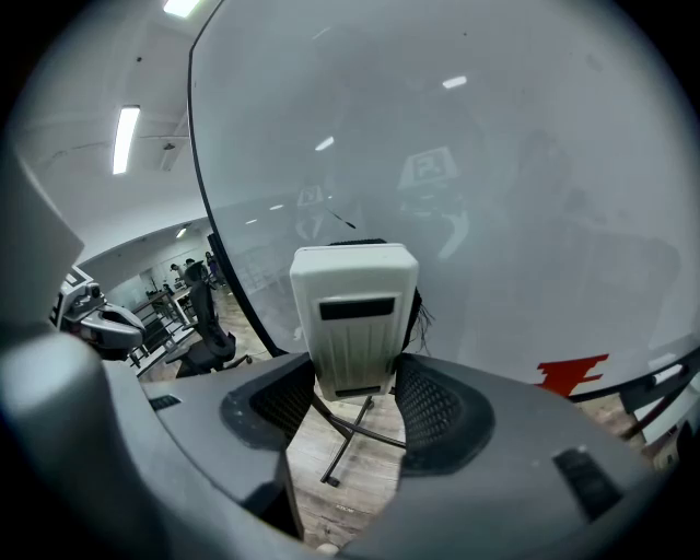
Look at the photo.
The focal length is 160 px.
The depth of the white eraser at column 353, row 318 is 7 cm.
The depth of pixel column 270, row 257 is 23 cm.
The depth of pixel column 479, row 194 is 9 cm.
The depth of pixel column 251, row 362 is 153 cm.
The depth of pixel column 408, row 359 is 8 cm.
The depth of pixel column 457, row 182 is 9 cm.
